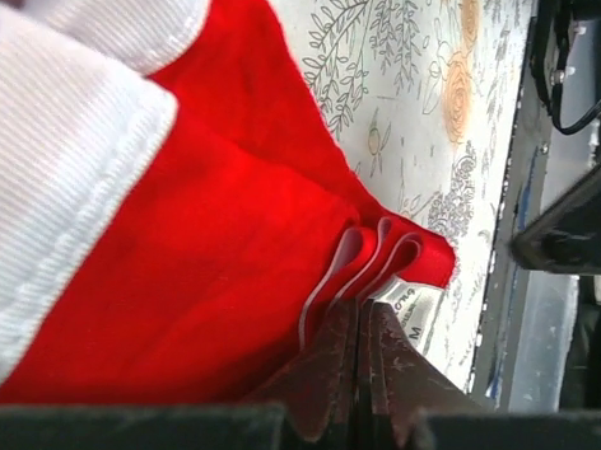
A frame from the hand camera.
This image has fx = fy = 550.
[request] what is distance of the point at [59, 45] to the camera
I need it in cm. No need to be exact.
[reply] About 7 centimeters.
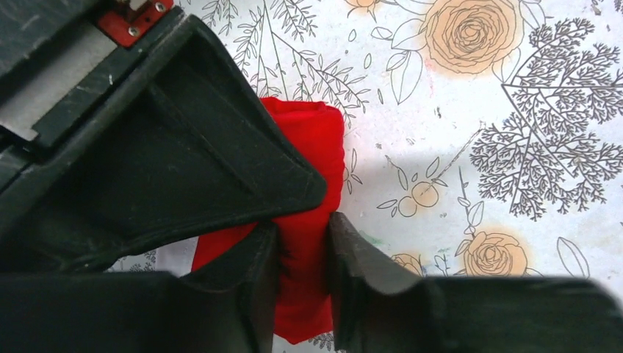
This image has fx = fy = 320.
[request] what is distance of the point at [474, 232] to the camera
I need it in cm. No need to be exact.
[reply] About 14 centimeters.
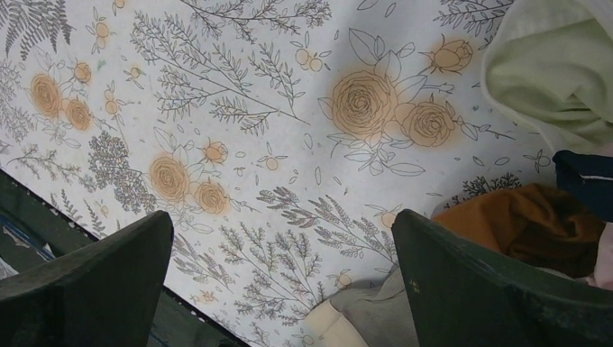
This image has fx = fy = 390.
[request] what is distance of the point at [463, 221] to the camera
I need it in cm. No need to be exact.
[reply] About 22 centimeters.
